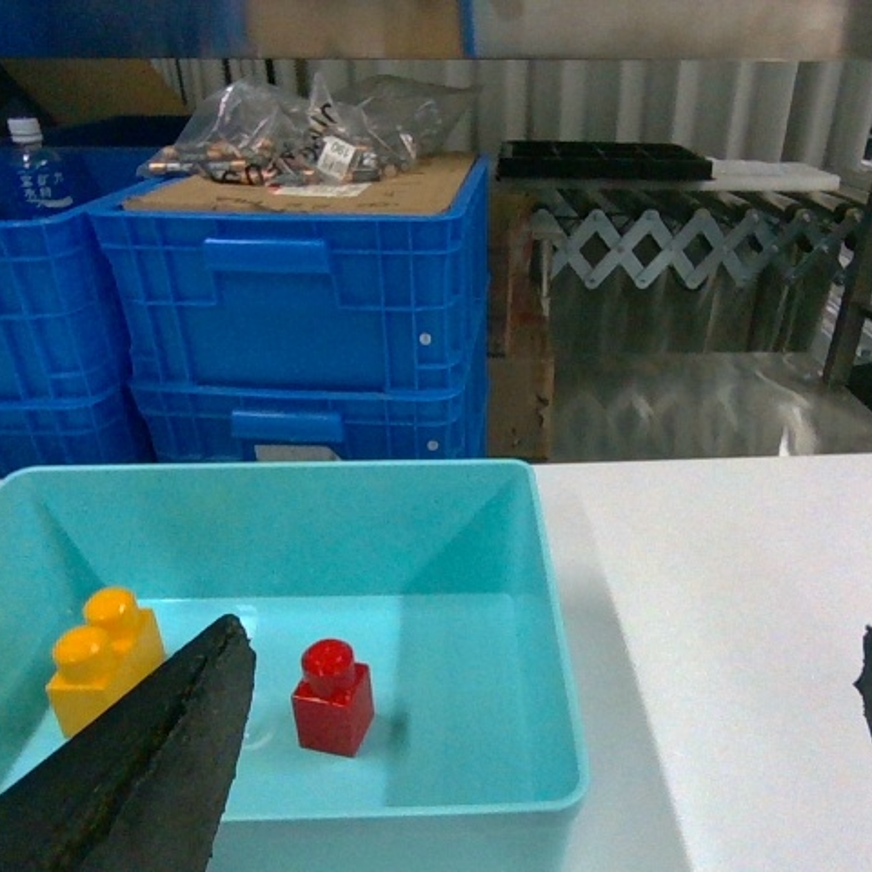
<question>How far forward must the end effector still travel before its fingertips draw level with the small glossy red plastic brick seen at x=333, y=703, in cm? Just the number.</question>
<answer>17.3</answer>
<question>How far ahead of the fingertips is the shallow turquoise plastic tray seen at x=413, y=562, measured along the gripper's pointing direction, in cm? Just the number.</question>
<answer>30.1</answer>
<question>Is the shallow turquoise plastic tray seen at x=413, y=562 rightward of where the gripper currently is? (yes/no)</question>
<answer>No</answer>
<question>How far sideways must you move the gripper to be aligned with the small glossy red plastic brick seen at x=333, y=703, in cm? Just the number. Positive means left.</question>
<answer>8.5</answer>
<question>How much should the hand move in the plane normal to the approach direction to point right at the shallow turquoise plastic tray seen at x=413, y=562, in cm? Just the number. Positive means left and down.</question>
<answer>[5.9, 23.0]</answer>
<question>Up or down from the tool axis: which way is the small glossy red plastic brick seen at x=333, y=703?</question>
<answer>down</answer>
